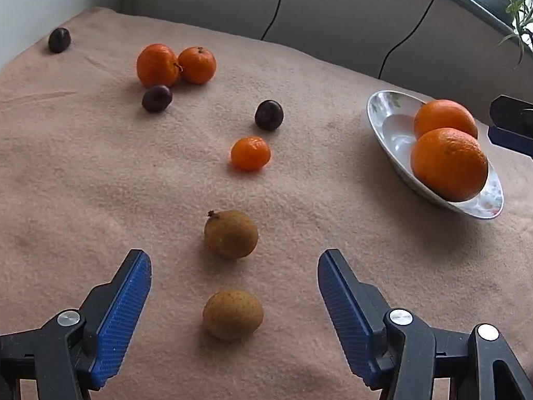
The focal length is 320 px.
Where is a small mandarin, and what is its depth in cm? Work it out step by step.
Position in the image: (250, 154)
Endpoints: (229, 154), (271, 154)
Apparent size = 271 − 229 = 42 px
Actual size ≈ 2.9 cm
Distance = focal length × actual size / apparent size = 320 × 2.9 / 42 = 22.1 cm
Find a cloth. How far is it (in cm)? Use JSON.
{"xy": [34, 216], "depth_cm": 15.6}
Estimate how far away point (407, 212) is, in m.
0.233
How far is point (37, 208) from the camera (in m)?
0.161
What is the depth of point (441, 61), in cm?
51.5
